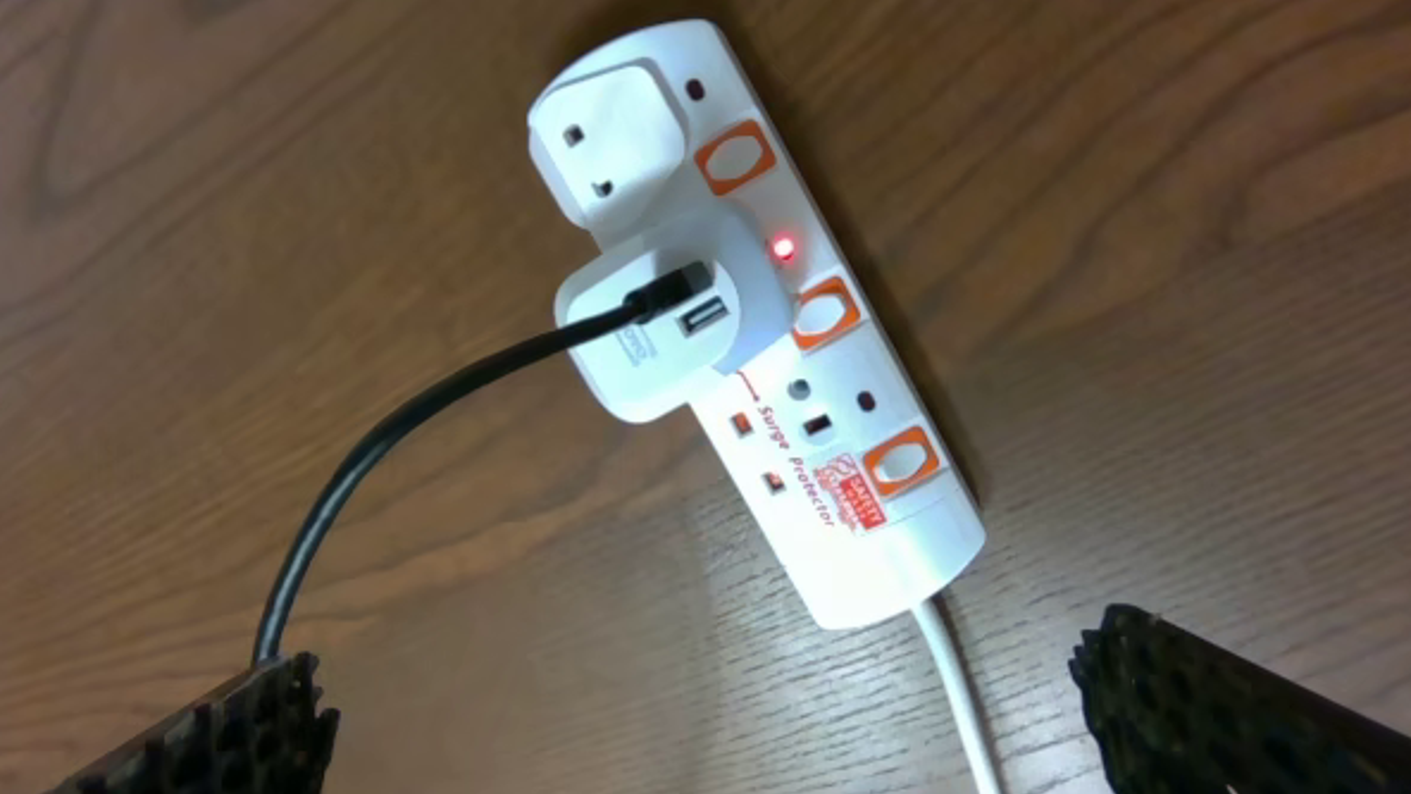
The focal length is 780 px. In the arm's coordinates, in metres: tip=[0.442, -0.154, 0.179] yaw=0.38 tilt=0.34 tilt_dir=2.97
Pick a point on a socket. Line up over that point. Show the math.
Socket: pixel (830, 408)
Going straight down, the gripper lands at: (822, 402)
Offset right in the picture ≈ 0.002 m
Offset up in the picture ≈ -0.002 m
Picture right, in the arm's axes = (cos(yaw), sin(yaw)) = (cos(0.38), sin(0.38)) = (0.929, 0.371)
Picture up, in the arm's axes = (-sin(yaw), cos(yaw)) = (-0.371, 0.929)
Move = offset right × picture right + offset up × picture up = 0.002 × (0.929, 0.371) + (-0.002) × (-0.371, 0.929) = (0.003, -0.001) m
Goal = tip + move = (0.442, -0.154) + (0.003, -0.001) = (0.445, -0.155) m
Length of the move = √(0.003² + (-0.001)²) = 0.003 m
Lined up already (within 0.02 m)? 0.003 < 0.02, so yes
